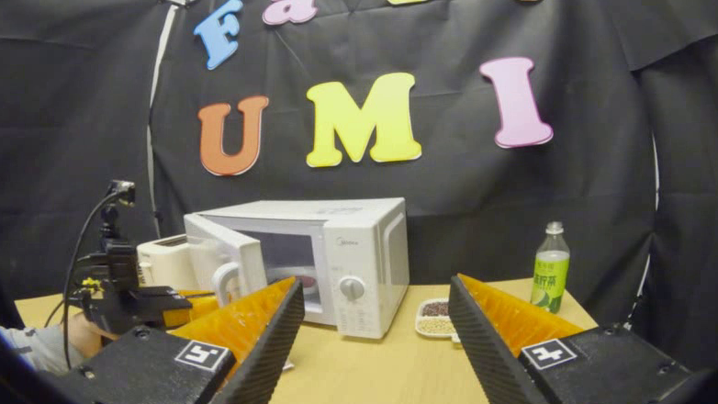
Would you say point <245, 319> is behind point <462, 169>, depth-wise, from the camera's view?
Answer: no
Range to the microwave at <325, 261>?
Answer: 19.1 inches.
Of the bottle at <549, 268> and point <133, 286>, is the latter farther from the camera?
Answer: no
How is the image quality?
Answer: Evenly lit but slightly soft.
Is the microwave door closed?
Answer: No, it's open.
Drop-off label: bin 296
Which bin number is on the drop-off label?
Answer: Bin 296.
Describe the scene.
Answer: A white microwave with its door open sits on a light wooden table, with a cream appliance to its left and a divided dish and a bottle with a green label to its right. Large colourful letters hang on a black cloth backdrop behind it. Two dark gripper jaws with orange inner parts reach in from the bottom, and another gripper device is at the left with part of a person's arm.
